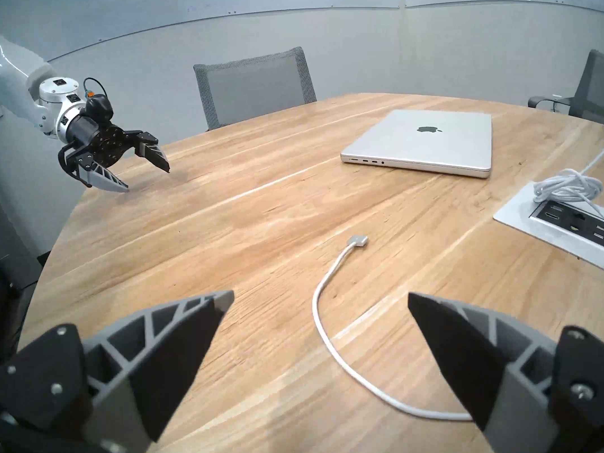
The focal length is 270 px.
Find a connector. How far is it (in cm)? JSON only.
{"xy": [360, 240], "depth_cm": 26.2}
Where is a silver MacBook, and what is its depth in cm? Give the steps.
Position in the image: (420, 140)
Opposite edges: (365, 132), (491, 146)
Span in the image = √((491 - 365)² + (146 - 132)²) = 127 px
Real span ≈ 21.8 cm
Depth = focal length · real span / span in the image = 270 · 21.8 / 127 = 46.3 cm
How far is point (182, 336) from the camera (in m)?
0.076
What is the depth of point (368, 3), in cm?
218.3
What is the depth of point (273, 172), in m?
0.453
